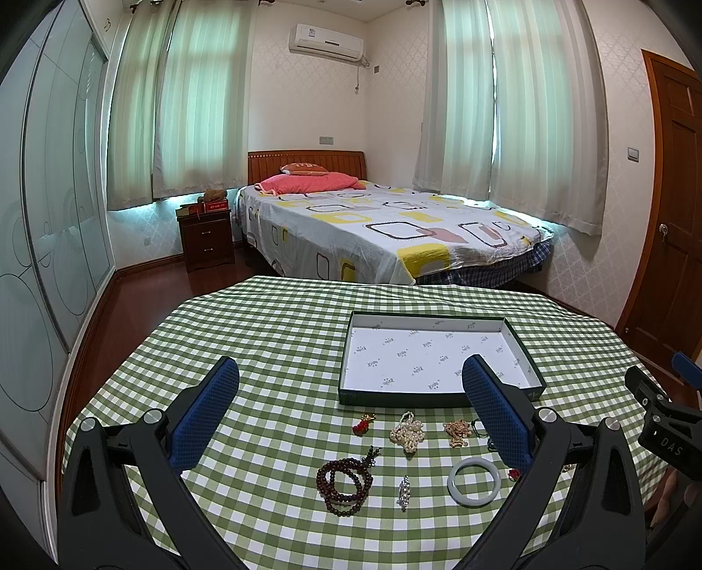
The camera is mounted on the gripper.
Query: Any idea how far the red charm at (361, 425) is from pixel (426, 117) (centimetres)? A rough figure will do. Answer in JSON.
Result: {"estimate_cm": 238}
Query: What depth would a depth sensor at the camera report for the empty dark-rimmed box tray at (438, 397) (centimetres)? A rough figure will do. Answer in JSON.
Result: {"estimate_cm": 34}
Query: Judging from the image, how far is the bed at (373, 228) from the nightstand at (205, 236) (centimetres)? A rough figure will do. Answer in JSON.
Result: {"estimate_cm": 161}
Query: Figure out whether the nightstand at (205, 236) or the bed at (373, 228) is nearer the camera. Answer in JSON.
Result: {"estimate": "bed"}
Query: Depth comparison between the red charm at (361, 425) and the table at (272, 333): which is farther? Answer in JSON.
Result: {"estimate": "table"}
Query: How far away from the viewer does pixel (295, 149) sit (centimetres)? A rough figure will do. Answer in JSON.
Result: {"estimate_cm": 250}
